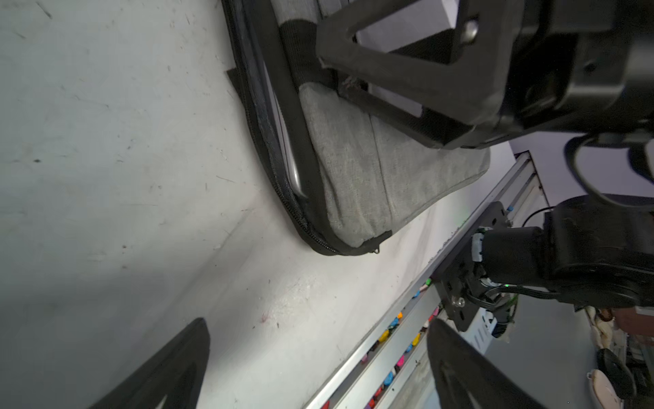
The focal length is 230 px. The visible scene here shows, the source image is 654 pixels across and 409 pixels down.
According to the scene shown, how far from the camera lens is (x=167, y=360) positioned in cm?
6.8

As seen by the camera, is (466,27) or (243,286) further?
(243,286)

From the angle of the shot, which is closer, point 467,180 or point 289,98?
point 289,98

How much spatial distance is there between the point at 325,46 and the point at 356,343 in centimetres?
20.5

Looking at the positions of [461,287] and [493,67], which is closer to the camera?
[493,67]

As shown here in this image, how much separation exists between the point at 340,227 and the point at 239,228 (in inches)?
2.76

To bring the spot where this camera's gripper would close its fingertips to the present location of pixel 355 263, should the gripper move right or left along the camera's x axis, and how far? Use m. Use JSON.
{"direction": "right", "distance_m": 0.029}

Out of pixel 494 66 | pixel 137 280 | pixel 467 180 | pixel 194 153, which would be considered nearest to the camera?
pixel 494 66

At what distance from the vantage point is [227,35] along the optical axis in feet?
0.586

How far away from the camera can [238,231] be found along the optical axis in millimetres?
159

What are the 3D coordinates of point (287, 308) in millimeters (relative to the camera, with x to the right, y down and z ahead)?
(-26, 73, 168)

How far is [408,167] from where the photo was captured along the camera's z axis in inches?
7.61

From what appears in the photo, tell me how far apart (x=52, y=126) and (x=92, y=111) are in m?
0.018

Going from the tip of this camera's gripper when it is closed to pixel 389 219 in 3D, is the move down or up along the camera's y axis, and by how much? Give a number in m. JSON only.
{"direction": "up", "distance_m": 0.038}

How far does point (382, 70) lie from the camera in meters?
0.106

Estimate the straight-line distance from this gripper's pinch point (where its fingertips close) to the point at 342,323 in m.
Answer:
0.107

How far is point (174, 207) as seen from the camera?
142 mm

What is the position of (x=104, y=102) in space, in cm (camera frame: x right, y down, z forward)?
(-12.7, -5.4, 13.3)

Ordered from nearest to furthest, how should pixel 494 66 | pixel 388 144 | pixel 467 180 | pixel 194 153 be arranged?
pixel 494 66 → pixel 194 153 → pixel 388 144 → pixel 467 180

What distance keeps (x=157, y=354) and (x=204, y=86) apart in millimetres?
157

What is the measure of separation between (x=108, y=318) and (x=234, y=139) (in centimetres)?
12.1

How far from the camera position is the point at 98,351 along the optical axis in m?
0.115

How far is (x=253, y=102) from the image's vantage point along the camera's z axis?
0.517 feet

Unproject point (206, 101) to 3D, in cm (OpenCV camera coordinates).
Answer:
(-8.3, -6.7, 16.2)

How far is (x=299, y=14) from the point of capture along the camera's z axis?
0.156m

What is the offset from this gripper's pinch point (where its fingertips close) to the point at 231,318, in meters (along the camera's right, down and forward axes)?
(-0.060, 0.020, 0.053)
